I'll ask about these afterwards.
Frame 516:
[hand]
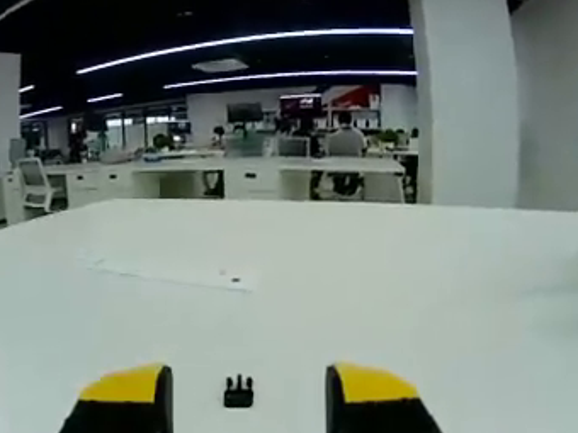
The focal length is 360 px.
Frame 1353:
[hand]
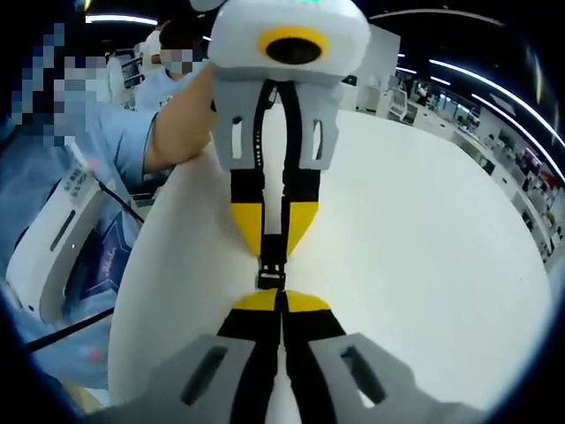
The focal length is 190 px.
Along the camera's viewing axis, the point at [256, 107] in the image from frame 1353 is 0.1 metres out.
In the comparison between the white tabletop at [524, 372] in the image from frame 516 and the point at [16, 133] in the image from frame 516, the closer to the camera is the white tabletop at [524, 372] in the image from frame 516.
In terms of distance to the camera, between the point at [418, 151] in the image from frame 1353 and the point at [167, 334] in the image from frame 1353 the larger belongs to the point at [418, 151] in the image from frame 1353.
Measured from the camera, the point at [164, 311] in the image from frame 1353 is 0.1 metres away.
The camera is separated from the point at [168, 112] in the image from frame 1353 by 0.2 metres.
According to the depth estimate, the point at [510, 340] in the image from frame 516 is 0.3 metres from the camera.
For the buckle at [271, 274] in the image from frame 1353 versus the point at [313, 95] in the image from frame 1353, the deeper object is the buckle at [271, 274] in the image from frame 1353.
